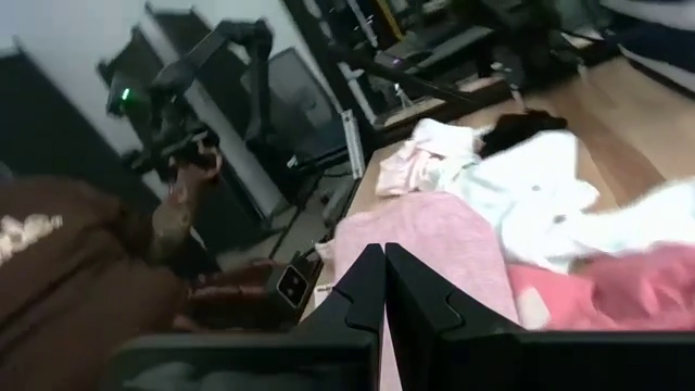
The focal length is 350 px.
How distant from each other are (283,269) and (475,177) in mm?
272

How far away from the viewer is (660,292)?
23.8cm

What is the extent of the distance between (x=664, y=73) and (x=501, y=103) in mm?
252

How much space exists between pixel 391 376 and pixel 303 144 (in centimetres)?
262.5

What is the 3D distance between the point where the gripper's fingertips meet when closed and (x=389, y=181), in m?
0.47

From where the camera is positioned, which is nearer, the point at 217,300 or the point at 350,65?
the point at 217,300

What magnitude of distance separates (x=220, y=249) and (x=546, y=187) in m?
3.22

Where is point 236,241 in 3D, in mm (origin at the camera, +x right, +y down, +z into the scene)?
(-1078, 405, 3191)

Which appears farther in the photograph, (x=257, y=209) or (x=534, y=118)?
(x=257, y=209)

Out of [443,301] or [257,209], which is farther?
[257,209]

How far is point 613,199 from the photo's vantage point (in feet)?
1.14

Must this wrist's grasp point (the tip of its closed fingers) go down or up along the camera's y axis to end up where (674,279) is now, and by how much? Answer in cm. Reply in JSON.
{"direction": "down", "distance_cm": 3.8}

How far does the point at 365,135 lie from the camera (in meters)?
0.79

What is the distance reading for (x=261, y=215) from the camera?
3.27 m

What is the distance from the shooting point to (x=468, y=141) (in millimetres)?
577

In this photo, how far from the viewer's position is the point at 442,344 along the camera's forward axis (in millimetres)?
56

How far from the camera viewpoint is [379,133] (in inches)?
31.79

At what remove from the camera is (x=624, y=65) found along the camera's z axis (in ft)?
1.81

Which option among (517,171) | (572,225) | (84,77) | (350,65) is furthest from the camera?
(84,77)

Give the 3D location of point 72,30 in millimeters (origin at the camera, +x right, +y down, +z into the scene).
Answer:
(-2681, -1576, 3297)

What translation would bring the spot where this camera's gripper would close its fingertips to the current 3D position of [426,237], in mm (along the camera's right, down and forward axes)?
(51, 16, 193)

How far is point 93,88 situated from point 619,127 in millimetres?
4367

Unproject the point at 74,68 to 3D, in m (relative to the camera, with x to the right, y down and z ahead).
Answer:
(-2.749, -1.257, 3.406)

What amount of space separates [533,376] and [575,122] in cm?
55.7

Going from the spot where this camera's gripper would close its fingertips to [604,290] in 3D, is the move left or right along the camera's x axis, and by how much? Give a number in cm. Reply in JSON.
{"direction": "right", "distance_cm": 18.0}

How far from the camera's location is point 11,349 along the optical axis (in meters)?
0.48

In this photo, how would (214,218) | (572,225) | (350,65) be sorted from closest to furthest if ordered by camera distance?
(572,225)
(350,65)
(214,218)
